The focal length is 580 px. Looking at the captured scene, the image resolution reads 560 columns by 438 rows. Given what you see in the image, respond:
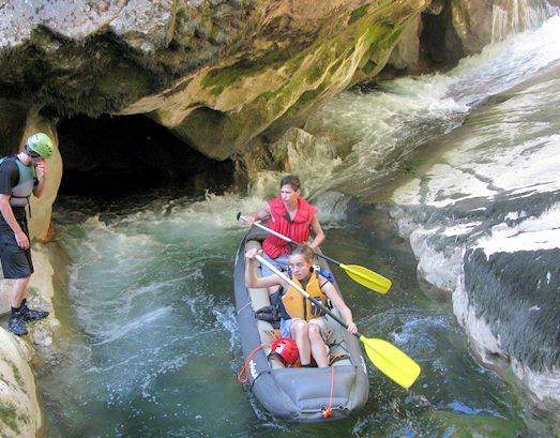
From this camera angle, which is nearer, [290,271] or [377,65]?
[290,271]

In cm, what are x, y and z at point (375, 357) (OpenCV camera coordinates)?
(69, 100, 419)

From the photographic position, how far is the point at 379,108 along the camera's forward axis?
1131 cm

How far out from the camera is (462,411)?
13.7 feet

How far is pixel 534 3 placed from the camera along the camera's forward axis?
1297 cm

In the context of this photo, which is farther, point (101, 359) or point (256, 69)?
point (256, 69)

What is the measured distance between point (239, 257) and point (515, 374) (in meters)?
3.00

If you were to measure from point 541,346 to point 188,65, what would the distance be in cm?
406

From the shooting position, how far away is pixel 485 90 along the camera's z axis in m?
11.0

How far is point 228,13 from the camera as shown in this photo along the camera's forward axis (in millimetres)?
5488

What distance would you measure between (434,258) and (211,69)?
3126 mm

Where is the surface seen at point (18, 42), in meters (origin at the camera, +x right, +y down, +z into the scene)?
(-2.13, -1.44, 4.69)

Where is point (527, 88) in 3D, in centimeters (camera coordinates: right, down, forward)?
(415, -219, 968)

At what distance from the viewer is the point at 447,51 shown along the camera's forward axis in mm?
13091

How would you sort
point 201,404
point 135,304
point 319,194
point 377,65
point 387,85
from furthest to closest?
point 387,85 → point 377,65 → point 319,194 → point 135,304 → point 201,404

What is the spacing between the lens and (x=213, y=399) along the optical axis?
4444 mm

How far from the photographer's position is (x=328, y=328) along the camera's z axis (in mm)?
4658

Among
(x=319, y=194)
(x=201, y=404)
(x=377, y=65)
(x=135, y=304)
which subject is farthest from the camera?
(x=377, y=65)

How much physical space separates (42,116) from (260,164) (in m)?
3.99

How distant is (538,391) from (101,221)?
6.22 meters

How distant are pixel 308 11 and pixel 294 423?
4.25m

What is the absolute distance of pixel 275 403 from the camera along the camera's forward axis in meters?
3.94

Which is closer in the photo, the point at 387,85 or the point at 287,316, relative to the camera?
the point at 287,316
